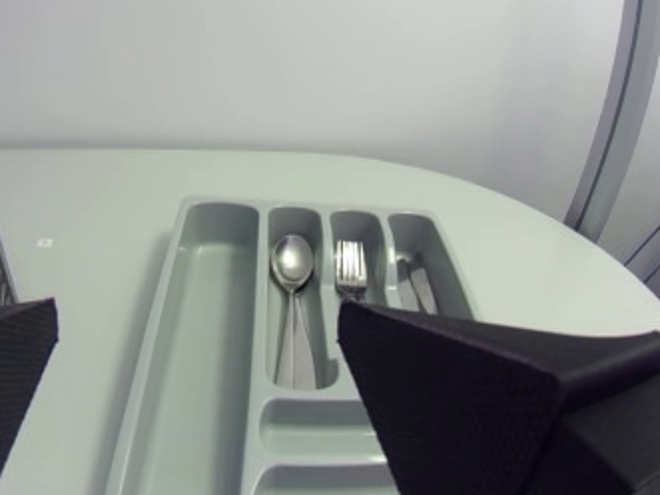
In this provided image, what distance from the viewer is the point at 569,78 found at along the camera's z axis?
30.17 inches

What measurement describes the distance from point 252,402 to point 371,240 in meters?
0.245

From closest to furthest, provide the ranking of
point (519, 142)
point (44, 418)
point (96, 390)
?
point (44, 418)
point (96, 390)
point (519, 142)

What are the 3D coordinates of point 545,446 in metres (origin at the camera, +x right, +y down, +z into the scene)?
(0.029, 0.025, 0.049)

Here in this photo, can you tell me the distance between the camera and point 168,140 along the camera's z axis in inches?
27.15

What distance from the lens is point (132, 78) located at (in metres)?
0.615

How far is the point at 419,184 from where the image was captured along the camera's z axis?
27.28 inches

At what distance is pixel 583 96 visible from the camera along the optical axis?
0.795m

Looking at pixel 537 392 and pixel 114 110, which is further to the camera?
pixel 114 110

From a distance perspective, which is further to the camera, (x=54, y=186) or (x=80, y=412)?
(x=54, y=186)

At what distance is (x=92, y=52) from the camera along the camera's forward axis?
0.574m

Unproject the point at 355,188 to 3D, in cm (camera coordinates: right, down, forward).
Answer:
(3.9, -8.4, 65.6)

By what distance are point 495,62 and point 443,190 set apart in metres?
0.260

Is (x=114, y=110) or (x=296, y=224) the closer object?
(x=296, y=224)

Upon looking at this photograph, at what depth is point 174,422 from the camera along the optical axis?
31.4cm

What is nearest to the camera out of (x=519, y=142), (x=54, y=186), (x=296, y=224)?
(x=296, y=224)

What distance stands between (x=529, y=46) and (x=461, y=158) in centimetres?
24.8

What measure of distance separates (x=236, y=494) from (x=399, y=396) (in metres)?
0.227

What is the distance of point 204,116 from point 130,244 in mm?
292

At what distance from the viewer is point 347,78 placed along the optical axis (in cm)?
69.2

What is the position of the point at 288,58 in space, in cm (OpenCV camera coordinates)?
(-5.5, -28.7, 65.2)

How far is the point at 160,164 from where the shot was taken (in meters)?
0.636

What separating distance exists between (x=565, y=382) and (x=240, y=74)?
685 mm
